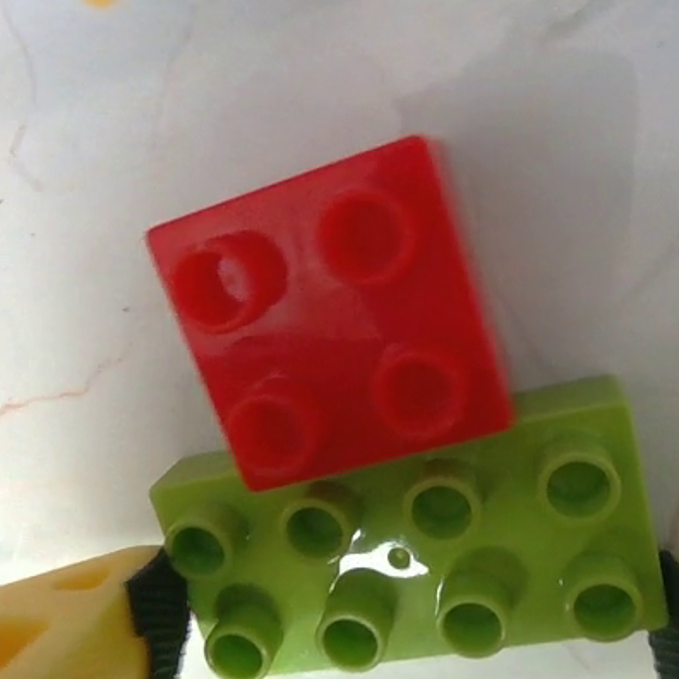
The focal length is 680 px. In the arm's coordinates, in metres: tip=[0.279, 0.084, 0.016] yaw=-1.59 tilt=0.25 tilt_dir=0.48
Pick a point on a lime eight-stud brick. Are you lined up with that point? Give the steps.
Lime eight-stud brick: pixel (414, 558)
Spot straight below the gripper: (419, 583)
Gap right in the picture: about 0.000 m
Gap up in the picture: about 0.007 m
Picture right, in the arm's axes = (cos(yaw), sin(yaw)) = (cos(-1.59), sin(-1.59)) = (-0.019, -1.000)
Picture up, in the arm's axes = (-sin(yaw), cos(yaw)) = (1.000, -0.019)
Move = gap right * picture right + gap up * picture up = 0.000 * (-0.019, -1.000) + 0.007 * (1.000, -0.019) = (0.007, 0.000) m
Goal = tip + move = (0.279, 0.084) + (0.007, 0.000) = (0.286, 0.084) m
Distance to move = sqrt(0.007^2 + 0.000^2) = 0.007 m
Lined up (within 0.02 m)? 0.007 < 0.02, so yes
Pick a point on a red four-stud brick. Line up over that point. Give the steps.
Red four-stud brick: pixel (328, 309)
Spot straight below the gripper: (419, 583)
Gap right in the picture: about -0.008 m
Gap up in the picture: about 0.042 m
Picture right, in the arm's axes = (cos(yaw), sin(yaw)) = (cos(-1.59), sin(-1.59)) = (-0.019, -1.000)
Picture up, in the arm's axes = (-sin(yaw), cos(yaw)) = (1.000, -0.019)
Move = gap right * picture right + gap up * picture up = -0.008 * (-0.019, -1.000) + 0.042 * (1.000, -0.019) = (0.042, 0.007) m
Goal = tip + move = (0.279, 0.084) + (0.042, 0.007) = (0.321, 0.091) m
Distance to move = sqrt(0.042^2 + 0.007^2) = 0.043 m
Lined up before moving (within 0.02 m)? 0.043 >= 0.02, so no
